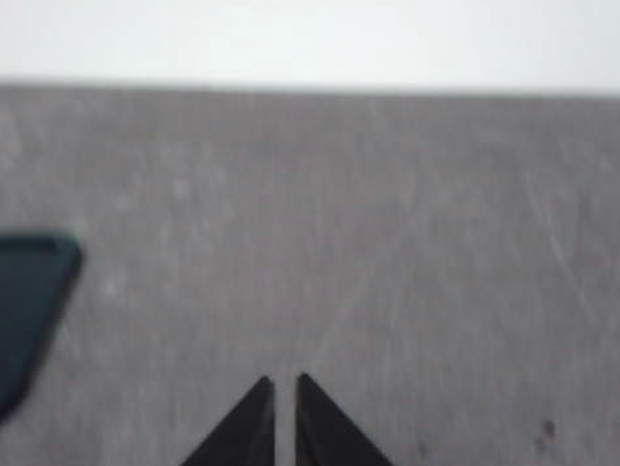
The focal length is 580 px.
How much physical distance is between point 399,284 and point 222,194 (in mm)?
162

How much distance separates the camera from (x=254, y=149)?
0.529 meters

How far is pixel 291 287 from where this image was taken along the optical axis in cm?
35.2

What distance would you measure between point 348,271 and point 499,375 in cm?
11.2

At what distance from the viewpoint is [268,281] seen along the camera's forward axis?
14.00 inches

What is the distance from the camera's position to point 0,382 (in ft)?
0.862

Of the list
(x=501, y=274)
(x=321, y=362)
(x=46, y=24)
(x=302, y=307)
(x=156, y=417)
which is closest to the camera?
(x=156, y=417)

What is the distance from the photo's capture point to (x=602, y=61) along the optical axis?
0.708m

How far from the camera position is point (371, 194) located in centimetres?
46.6

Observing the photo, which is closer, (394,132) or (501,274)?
(501,274)

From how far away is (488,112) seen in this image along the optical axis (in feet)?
2.163

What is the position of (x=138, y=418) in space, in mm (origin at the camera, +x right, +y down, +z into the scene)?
(-77, 83, 257)

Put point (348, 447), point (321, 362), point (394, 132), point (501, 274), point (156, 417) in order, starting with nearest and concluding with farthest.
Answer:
point (348, 447) → point (156, 417) → point (321, 362) → point (501, 274) → point (394, 132)

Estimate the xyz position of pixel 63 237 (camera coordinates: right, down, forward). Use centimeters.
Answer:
(-15.8, 0.3, 36.8)

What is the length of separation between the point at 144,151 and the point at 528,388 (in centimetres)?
36.4

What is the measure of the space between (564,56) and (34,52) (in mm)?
601

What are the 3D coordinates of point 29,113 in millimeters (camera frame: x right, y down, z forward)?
(-274, -116, 568)

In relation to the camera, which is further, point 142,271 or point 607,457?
point 142,271

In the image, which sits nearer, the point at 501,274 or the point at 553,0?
the point at 501,274

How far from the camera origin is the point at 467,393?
286mm

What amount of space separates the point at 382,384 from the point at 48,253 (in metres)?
0.219

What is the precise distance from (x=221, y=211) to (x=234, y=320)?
0.126m

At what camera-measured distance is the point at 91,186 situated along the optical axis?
445 millimetres
